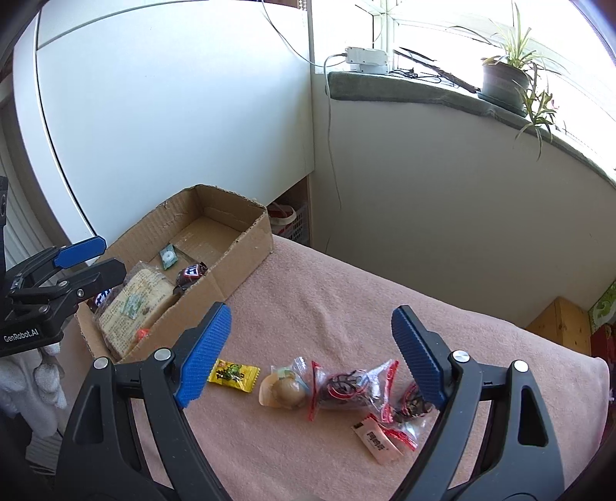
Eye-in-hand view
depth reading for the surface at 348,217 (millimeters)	762
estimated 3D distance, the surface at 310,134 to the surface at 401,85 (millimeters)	306
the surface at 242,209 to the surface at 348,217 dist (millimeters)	509
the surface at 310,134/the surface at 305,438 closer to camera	surface at 305,438
